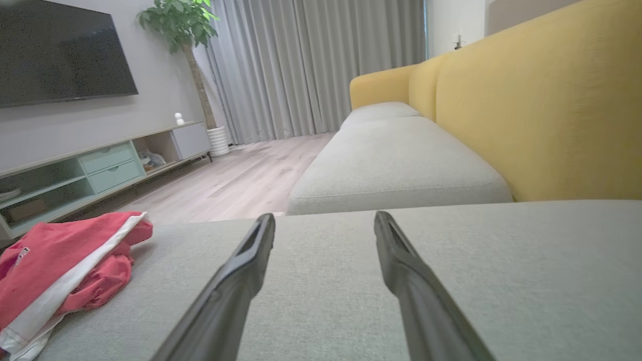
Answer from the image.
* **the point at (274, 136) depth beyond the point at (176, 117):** 103 cm.
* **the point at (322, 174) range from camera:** 74 cm.
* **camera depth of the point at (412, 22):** 312 cm.
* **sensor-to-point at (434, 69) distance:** 147 cm.
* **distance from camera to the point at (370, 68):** 337 cm.
